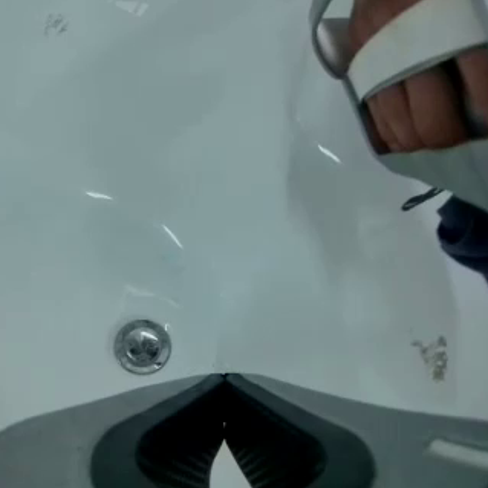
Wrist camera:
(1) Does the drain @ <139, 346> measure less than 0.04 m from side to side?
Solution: no
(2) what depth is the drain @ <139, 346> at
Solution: around 276 mm
